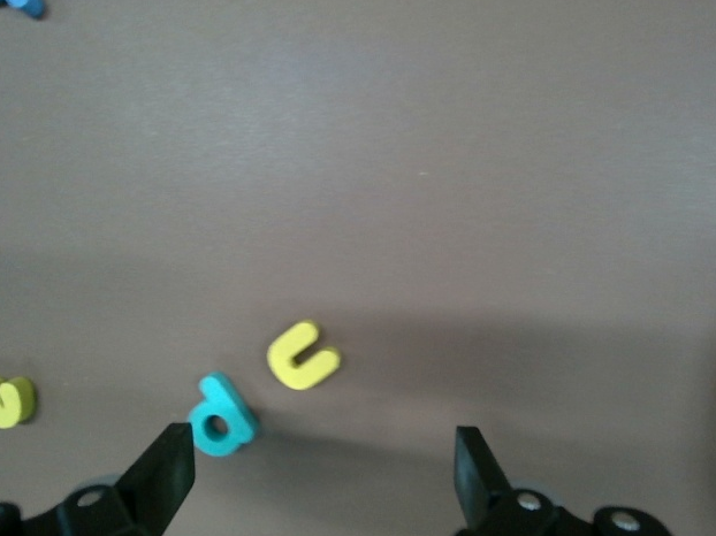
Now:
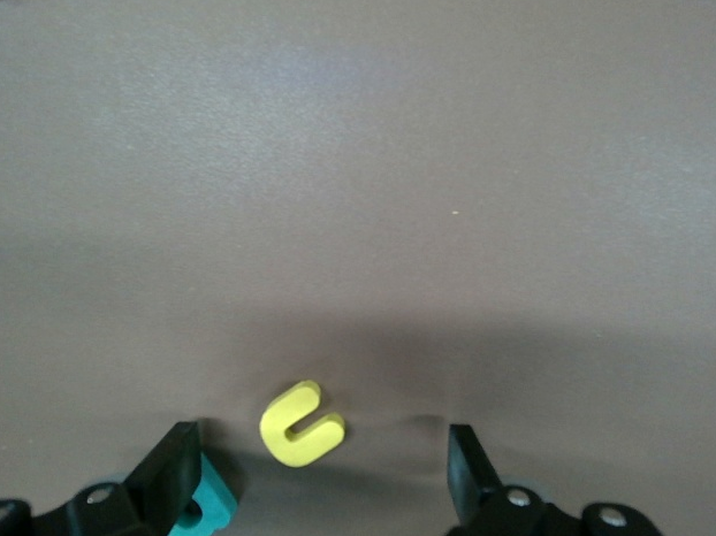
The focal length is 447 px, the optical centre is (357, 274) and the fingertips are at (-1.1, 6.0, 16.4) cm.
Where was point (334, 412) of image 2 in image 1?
[331, 346]
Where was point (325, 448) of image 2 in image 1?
[324, 372]
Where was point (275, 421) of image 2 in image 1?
[281, 352]
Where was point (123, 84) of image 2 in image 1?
[146, 82]
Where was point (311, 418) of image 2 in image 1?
[311, 350]
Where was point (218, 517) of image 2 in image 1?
[241, 432]
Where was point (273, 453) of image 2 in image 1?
[280, 379]
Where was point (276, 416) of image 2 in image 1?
[282, 349]
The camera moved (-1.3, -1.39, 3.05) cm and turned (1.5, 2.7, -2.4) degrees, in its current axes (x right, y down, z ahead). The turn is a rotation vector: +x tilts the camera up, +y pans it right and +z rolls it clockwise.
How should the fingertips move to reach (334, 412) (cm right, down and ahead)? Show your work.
Same point in image 1: (331, 346)
Lens distortion: small
Without the rotation = (331, 346) rotated by (-1.5, -2.7, 2.4) degrees = (306, 357)
Disparity in y = 357 - 412 = -55 px
Pixels from centre = 357 - 274 = 83 px
Depth = (focal length * move down - pixels from centre * move ahead) / disparity = (447 * (-1.39) - 83 * 3.05) / (-55) = (-621.33 - 253.15) / (-55) = -874.48 / (-55) = 15.9 cm
Right of the camera = (x - centre x) * depth / focal length = (334 - 357) * 15.9 / 447 = -0.8 cm
Down from the camera = (y - centre y) * depth / focal length = (412 - 274) * 15.9 / 447 = 4.9 cm
From the fingertips = (right, down, depth) - fingertips = (-0.8, 4.9, 15.9) - (-1.1, 6.0, 16.4) = (0.3, -1.1, -0.5) cm
Would closing now pinch that exact spot? maybe
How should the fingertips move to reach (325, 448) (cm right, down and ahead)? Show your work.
Same point in image 1: (324, 372)
Lens distortion: small
Without the rotation = (324, 372) rotated by (-1.5, -2.7, 2.4) degrees = (298, 383)
Disparity in y = 383 - 448 = -65 px
Pixels from centre = 383 - 274 = 109 px
Depth = (focal length * move down - pixels from centre * move ahead) / disparity = (447 * (-1.39) - 109 * 3.05) / (-65) = (-621.33 - 332.45) / (-65) = -953.78 / (-65) = 14.7 cm
Right of the camera = (x - centre x) * depth / focal length = (325 - 357) * 14.7 / 447 = -1.1 cm
Down from the camera = (y - centre y) * depth / focal length = (448 - 274) * 14.7 / 447 = 5.7 cm
From the fingertips = (right, down, depth) - fingertips = (-1.1, 5.7, 14.7) - (-1.1, 6.0, 16.4) = (0.0, -0.3, -1.7) cm
Would closing now pinch that exact spot? yes
